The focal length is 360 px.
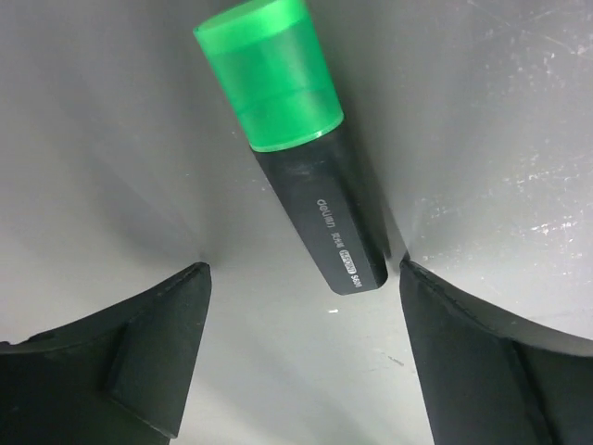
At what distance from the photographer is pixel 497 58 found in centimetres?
9.2

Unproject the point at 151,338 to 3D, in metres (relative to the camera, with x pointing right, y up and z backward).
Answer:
(-0.039, -0.030, -0.094)

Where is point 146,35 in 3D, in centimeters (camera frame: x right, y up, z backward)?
(-4.0, 4.8, -9.2)

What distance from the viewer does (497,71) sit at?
9.4 cm

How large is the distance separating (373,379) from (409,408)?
53mm

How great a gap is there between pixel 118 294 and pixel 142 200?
6.5cm

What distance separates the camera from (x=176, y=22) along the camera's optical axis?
0.09 meters

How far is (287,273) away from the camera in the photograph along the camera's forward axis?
155mm

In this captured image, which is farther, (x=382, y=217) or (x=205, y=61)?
(x=382, y=217)

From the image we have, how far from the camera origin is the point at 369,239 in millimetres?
124

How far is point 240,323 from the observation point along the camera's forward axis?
7.20 inches

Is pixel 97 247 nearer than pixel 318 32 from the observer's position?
No

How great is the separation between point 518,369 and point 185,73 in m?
0.10

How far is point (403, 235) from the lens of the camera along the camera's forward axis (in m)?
0.14

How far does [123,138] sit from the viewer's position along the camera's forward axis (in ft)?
0.37

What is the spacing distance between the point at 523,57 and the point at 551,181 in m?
0.05

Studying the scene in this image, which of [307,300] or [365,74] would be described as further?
[307,300]

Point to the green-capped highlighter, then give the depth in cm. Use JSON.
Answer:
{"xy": [315, 185], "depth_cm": 10.2}
